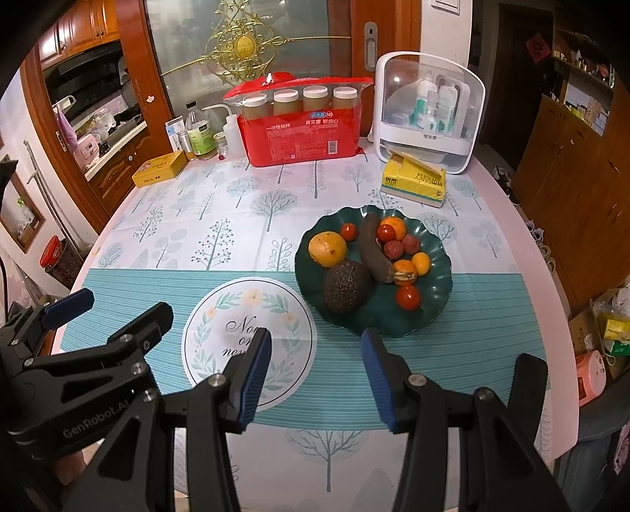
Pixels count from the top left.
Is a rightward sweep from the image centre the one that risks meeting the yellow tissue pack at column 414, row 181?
yes

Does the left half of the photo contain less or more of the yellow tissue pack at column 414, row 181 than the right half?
less

